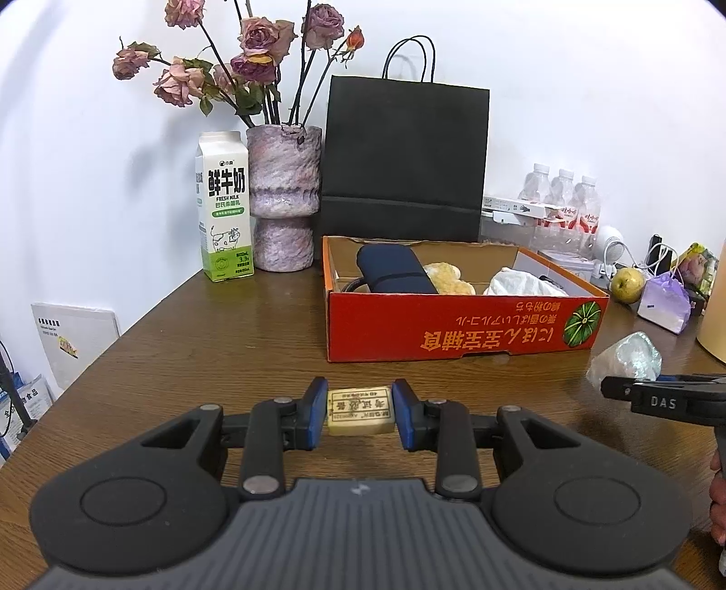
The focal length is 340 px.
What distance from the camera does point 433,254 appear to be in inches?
20.37

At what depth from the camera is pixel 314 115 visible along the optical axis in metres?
0.557

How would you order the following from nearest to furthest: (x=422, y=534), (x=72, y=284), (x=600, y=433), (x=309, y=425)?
(x=422, y=534) < (x=309, y=425) < (x=600, y=433) < (x=72, y=284)

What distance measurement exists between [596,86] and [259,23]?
68.1 cm

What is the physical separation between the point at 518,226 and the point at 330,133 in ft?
1.133

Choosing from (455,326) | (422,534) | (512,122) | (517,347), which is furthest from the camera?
(512,122)

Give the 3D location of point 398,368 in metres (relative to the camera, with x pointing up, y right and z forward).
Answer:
(-0.062, 0.035, 0.312)

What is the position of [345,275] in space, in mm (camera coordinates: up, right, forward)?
(41, -24, 515)

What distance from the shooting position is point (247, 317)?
0.396 metres

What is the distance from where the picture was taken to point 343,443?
223 millimetres

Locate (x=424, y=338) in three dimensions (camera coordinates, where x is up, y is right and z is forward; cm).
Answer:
(-3.3, 5.9, 31.1)

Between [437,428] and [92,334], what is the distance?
1.005 m

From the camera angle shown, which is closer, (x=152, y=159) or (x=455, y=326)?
(x=455, y=326)

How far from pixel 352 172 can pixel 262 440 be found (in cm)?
48.2

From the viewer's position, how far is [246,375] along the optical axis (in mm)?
288

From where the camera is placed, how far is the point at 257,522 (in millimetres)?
47

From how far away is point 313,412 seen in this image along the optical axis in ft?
0.345

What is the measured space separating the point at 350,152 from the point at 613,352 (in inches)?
17.33

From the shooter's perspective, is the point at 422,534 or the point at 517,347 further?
the point at 517,347

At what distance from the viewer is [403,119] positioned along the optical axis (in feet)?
1.524

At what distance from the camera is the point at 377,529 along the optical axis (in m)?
0.047

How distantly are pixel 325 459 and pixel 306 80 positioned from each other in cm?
61.1

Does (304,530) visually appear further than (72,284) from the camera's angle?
No
